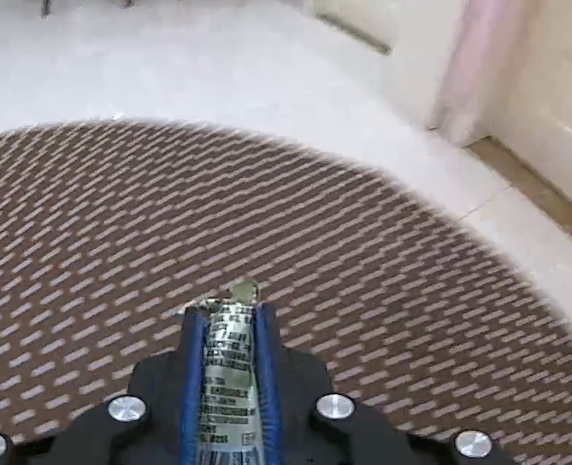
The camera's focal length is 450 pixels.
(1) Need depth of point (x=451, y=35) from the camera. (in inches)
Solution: 60.2in
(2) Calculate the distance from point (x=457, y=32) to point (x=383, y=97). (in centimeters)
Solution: 51.4cm
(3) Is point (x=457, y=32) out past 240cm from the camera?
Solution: No
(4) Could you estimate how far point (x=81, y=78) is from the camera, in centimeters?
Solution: 171.1cm
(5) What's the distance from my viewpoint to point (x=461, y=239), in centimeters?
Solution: 27.1cm
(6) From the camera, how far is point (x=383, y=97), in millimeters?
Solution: 1944mm
